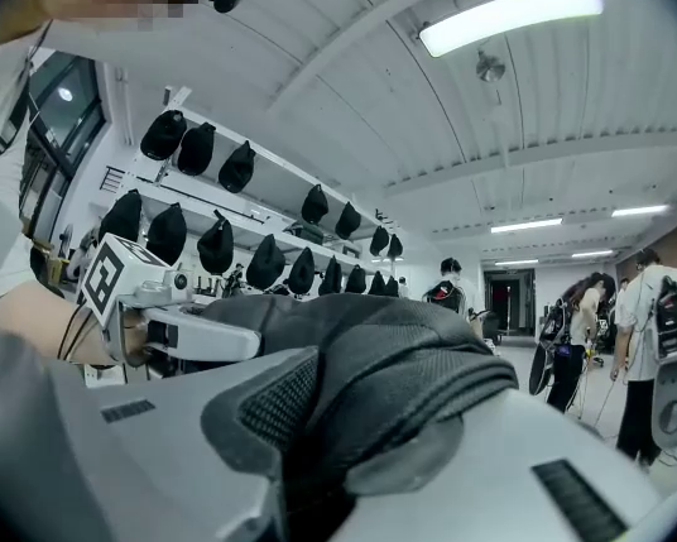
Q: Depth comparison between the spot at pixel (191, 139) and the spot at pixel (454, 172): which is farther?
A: the spot at pixel (454, 172)
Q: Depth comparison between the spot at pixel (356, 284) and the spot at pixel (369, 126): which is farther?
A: the spot at pixel (369, 126)
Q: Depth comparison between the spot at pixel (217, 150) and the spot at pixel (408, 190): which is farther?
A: the spot at pixel (408, 190)
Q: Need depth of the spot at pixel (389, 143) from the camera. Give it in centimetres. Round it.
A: 189 cm
